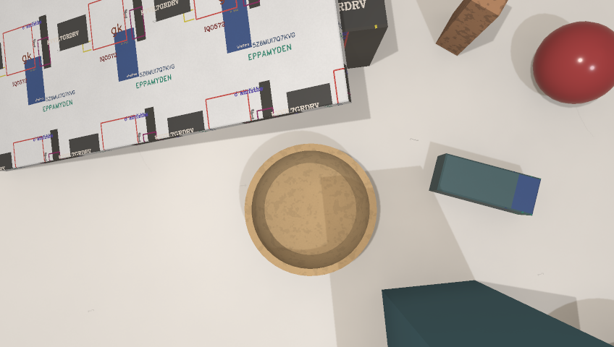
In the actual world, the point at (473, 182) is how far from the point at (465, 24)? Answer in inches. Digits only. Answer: 3.2
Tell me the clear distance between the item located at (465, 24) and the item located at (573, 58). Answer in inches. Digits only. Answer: 1.3
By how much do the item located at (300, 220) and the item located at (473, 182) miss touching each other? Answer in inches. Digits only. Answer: 1.3
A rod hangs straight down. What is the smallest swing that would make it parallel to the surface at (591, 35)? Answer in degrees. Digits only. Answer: 64
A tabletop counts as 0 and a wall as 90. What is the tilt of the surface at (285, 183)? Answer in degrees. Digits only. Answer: 0
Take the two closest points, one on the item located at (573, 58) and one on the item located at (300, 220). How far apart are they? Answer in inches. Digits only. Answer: 4.2
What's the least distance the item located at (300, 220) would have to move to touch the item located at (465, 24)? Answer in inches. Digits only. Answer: 3.3
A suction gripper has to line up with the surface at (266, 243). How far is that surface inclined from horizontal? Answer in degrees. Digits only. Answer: 76
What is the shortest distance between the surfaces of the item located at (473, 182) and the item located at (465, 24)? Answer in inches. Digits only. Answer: 2.3
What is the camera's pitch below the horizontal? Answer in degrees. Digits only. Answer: 87
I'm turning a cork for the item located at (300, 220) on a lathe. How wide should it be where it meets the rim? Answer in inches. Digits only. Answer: 2.4
